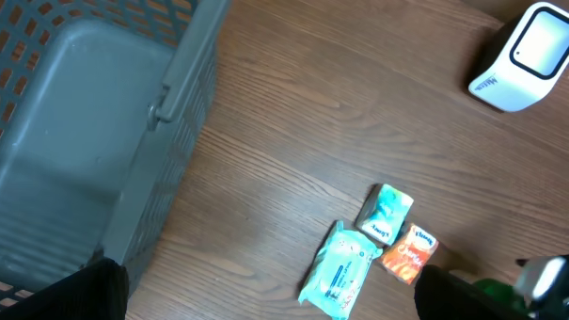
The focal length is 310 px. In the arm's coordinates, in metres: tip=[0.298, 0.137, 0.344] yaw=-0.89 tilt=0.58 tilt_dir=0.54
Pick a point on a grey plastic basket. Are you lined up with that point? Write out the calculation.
Grey plastic basket: pixel (91, 70)
Where the gripper would land: (247, 222)
Offset right in the picture: about -0.221 m
Offset up in the picture: about 0.209 m
Picture right, in the arm's axes = (cos(yaw), sin(yaw)) = (cos(-0.89), sin(-0.89)) = (0.629, -0.777)
Picture up, in the arm's axes = (-sin(yaw), cos(yaw)) = (0.777, 0.629)
Move = offset right * picture right + offset up * picture up = -0.221 * (0.629, -0.777) + 0.209 * (0.777, 0.629) = (0.023, 0.303) m
Goal = tip + move = (0.298, 0.137) + (0.023, 0.303) = (0.321, 0.440) m
Length of the move = sqrt(0.023^2 + 0.303^2) = 0.304 m
Lined up (within 0.02 m)? 0.304 >= 0.02, so no
